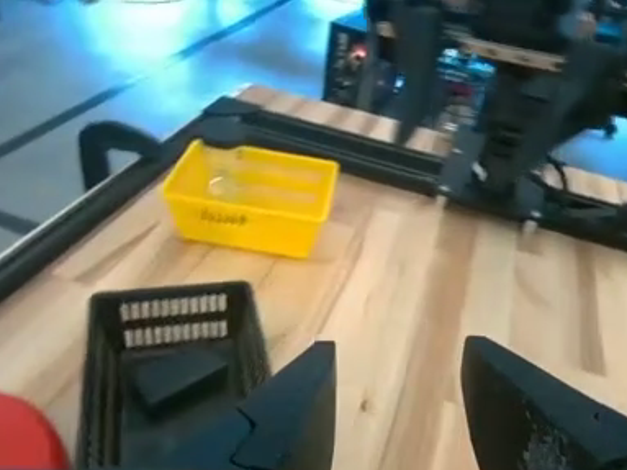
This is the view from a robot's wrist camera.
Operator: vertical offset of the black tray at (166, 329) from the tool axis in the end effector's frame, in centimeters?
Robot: 12.5 down
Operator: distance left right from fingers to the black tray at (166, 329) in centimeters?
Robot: 15.5 to the left
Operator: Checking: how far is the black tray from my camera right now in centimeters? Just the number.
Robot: 39.9
